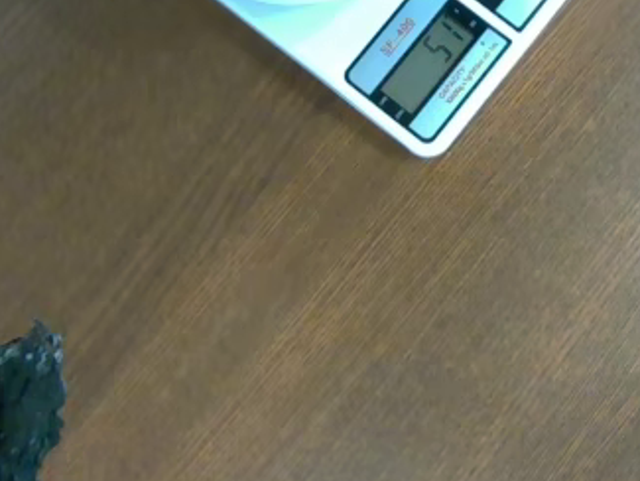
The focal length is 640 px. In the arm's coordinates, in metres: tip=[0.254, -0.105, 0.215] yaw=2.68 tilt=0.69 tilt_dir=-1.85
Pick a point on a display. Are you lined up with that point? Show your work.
Display: at (448, 40)
Spot straight below the gripper: (432, 324)
Gap right in the picture ≈ 0.010 m
Gap up in the picture ≈ 0.139 m
Picture right, in the arm's axes = (cos(yaw), sin(yaw)) = (cos(2.68), sin(2.68)) = (-0.895, 0.445)
Picture up, in the arm's axes = (-sin(yaw), cos(yaw)) = (-0.445, -0.895)
Move = gap right × picture right + gap up × picture up = 0.010 × (-0.895, 0.445) + 0.139 × (-0.445, -0.895) = (-0.071, -0.120) m
Goal = tip + move = (0.254, -0.105) + (-0.071, -0.120) = (0.183, -0.225) m
Distance to move = √((-0.071)² + (-0.120)²) = 0.139 m
Lined up (within 0.02 m)? 0.139 ≥ 0.02, so no
